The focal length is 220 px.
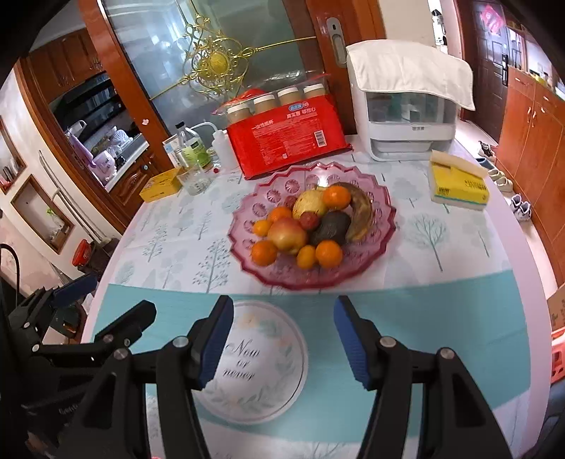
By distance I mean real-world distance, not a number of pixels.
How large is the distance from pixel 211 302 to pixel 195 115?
645 millimetres

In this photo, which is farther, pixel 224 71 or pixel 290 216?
pixel 224 71

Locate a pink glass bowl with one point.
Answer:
(268, 198)

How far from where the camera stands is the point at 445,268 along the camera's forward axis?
284 mm

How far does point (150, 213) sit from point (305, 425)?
0.745 m

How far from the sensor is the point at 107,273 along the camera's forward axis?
52.8 centimetres

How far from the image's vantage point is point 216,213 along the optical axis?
1.719ft

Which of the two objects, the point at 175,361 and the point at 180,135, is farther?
the point at 180,135

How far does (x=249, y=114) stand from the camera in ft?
1.530

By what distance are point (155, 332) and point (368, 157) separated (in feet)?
2.129

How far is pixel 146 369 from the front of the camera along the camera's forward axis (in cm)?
6.1

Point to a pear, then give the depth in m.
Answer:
[310, 204], 0.357 m

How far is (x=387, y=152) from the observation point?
0.461 metres

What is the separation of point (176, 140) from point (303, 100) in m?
0.507

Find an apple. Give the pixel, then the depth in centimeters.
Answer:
[287,236], 33.4 centimeters

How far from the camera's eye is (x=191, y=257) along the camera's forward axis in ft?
1.492

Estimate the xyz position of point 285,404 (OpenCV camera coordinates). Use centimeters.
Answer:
(0.3, 22.4, 23.8)

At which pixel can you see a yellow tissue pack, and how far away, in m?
(457, 184), 0.310 m

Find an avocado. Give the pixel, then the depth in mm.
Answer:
(330, 228), 333 mm

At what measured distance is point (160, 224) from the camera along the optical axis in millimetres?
579

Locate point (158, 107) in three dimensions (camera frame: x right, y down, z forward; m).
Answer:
(-0.461, -0.500, 0.580)

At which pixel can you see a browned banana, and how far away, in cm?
[362,212], 31.9 cm

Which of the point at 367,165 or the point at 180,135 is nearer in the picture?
the point at 367,165
